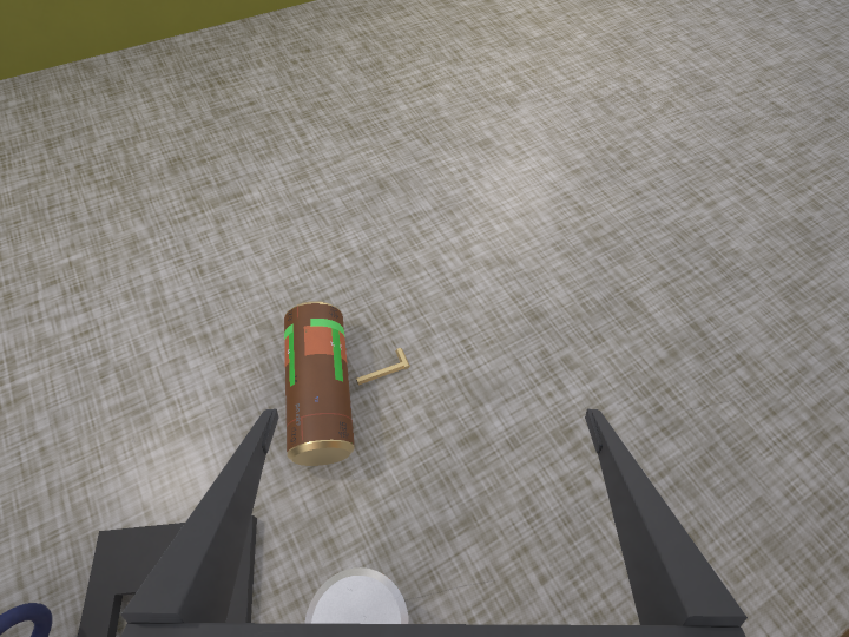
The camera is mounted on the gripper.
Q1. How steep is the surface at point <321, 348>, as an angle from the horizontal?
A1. 17 deg

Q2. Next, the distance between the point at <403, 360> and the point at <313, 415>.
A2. 11.0 cm

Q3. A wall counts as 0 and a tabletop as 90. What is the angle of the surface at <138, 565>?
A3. 90 deg

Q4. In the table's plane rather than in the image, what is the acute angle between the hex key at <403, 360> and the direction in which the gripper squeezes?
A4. 23 deg

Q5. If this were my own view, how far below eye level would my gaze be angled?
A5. 59 deg

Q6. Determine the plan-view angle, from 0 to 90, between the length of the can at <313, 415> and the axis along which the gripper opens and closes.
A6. 81 deg

